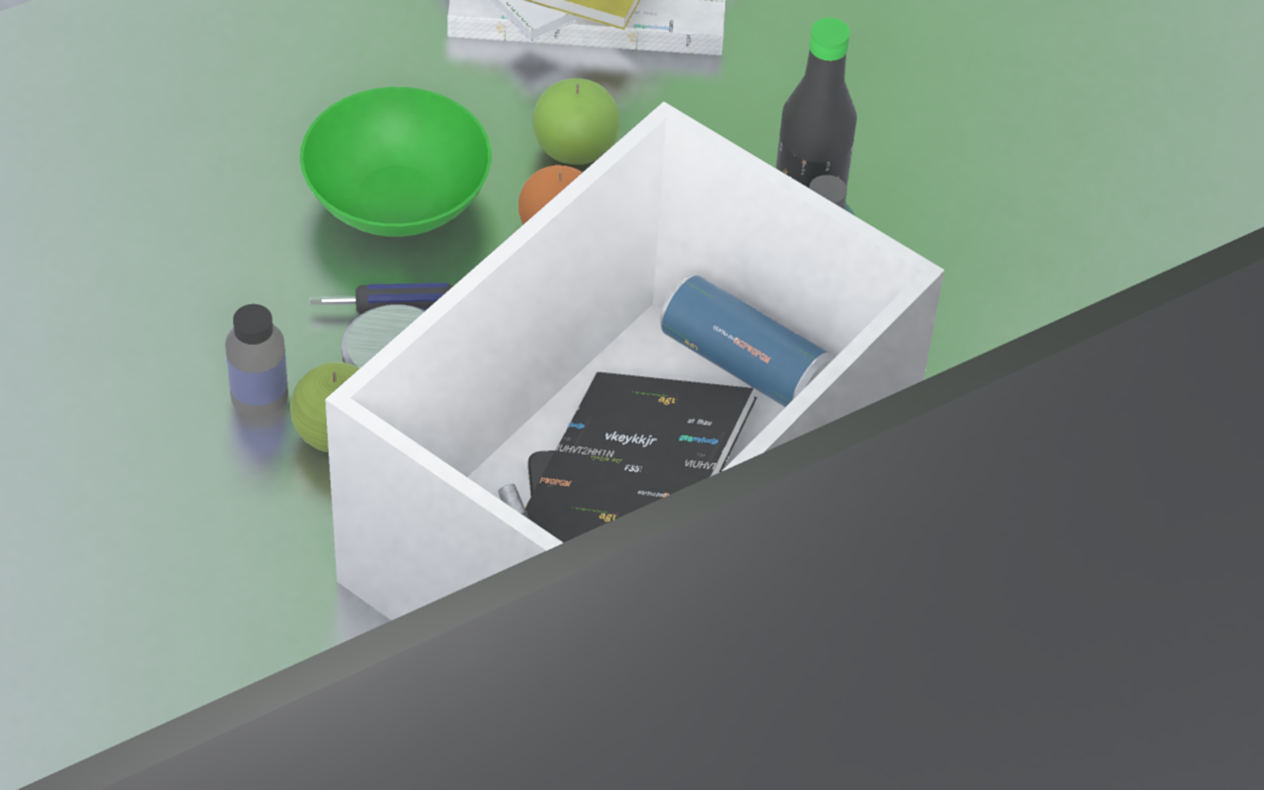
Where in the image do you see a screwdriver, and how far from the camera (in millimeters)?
(388,295), 2355 millimeters

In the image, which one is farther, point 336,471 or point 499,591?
point 336,471

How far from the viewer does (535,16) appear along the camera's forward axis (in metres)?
2.540

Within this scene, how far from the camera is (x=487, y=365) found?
2.194m

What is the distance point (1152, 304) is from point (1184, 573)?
34.8 centimetres

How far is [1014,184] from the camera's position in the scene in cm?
249.4

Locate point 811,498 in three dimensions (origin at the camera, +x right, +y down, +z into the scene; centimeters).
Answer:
(10.0, 5.8, 163.7)

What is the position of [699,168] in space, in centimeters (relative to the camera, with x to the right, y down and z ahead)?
(5.1, -17.2, 223.3)

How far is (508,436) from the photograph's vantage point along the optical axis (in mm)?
2294

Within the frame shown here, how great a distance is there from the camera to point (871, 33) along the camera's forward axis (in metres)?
2.601

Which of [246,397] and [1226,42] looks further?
[1226,42]

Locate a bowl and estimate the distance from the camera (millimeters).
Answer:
(395, 160), 2474 millimeters

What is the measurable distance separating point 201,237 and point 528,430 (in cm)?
33.5

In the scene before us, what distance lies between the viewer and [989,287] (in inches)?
95.25

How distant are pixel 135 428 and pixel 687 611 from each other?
30.23 inches

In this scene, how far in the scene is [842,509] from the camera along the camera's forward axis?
1.666 meters

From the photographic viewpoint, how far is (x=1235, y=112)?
2.558m

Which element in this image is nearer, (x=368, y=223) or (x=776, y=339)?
(x=776, y=339)

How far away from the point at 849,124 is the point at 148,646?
68.2 centimetres
